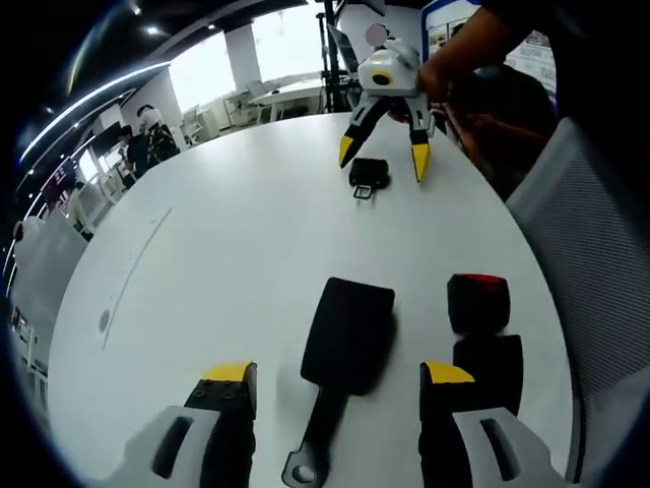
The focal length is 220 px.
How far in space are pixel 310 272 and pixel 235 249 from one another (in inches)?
3.93

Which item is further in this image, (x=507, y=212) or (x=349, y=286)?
(x=507, y=212)

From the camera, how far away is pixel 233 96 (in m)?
2.89

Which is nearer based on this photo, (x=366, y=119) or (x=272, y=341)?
(x=272, y=341)

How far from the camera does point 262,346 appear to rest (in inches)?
6.19

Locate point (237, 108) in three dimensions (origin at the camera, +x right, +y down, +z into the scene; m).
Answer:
(-1.901, -2.935, 3.108)

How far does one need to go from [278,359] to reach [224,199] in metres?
0.26

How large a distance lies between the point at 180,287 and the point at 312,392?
19.0 centimetres

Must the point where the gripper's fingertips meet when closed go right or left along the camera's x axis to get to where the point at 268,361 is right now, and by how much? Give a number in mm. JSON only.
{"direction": "left", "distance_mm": 55}

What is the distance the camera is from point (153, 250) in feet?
0.83

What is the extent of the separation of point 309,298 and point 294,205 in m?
0.13

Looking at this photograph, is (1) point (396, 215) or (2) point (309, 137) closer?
(1) point (396, 215)

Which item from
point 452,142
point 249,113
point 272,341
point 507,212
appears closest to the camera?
point 272,341

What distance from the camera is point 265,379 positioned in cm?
14.0

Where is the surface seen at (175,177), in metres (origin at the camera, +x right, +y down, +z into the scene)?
(-0.438, -0.224, 0.438)

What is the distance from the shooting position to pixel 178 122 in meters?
2.60

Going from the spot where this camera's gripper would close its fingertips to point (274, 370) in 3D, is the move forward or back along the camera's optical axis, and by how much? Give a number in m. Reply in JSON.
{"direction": "forward", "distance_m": 0.029}

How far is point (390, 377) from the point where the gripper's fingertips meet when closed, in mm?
48

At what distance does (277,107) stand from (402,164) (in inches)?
75.85

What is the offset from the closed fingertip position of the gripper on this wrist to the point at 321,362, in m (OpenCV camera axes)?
(-0.012, 0.005, 0.007)

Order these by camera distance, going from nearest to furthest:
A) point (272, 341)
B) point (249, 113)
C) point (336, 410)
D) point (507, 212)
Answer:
point (336, 410) → point (272, 341) → point (507, 212) → point (249, 113)

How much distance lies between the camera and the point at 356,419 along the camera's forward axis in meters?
0.12

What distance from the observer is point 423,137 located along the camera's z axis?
229 millimetres

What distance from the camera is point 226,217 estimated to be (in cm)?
27.0

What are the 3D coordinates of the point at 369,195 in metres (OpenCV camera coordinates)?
(0.042, -0.077, 0.250)

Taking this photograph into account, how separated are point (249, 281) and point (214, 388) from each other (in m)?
0.14

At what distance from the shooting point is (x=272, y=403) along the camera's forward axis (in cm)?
12.8
